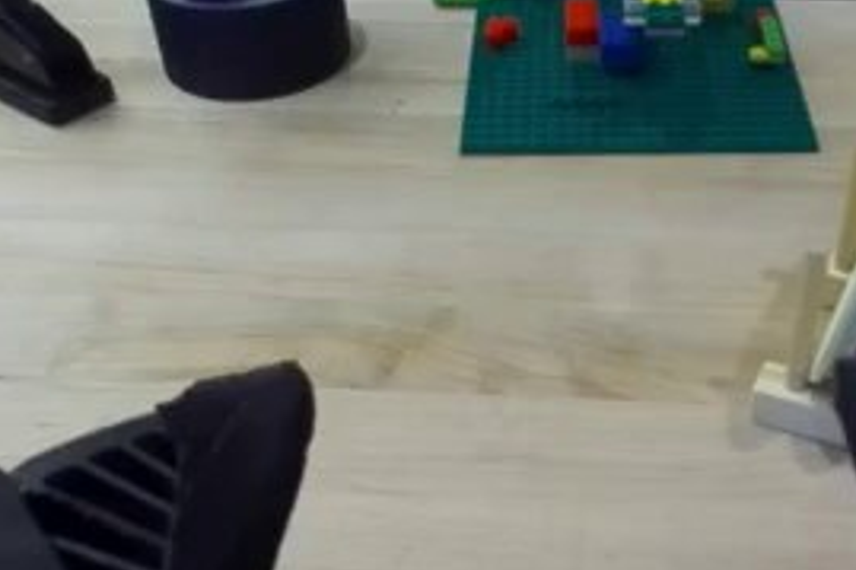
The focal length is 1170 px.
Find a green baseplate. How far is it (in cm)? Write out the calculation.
Pixel: (698, 103)
Edge pixels: (468, 72), (789, 68)
Span in pixels = √((789 - 468)² + (72 - 68)²) = 321 px
Real span ≈ 15.8 cm
Distance from the camera = focal length × real span / span in pixels = 1170 × 15.8 / 321 = 57.6 cm
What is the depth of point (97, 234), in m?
0.48
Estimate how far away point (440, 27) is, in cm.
61.4
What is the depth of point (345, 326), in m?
0.43
